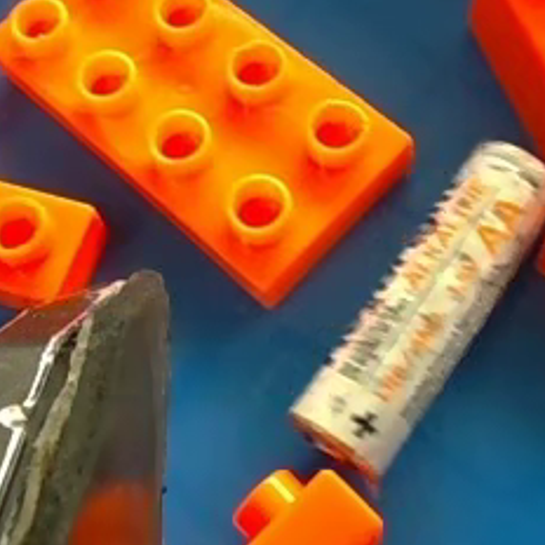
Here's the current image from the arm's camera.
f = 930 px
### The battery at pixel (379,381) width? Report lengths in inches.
0.5 inches

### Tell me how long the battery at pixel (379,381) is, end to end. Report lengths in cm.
4.8 centimetres

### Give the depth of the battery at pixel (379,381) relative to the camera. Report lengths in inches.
4.5 inches

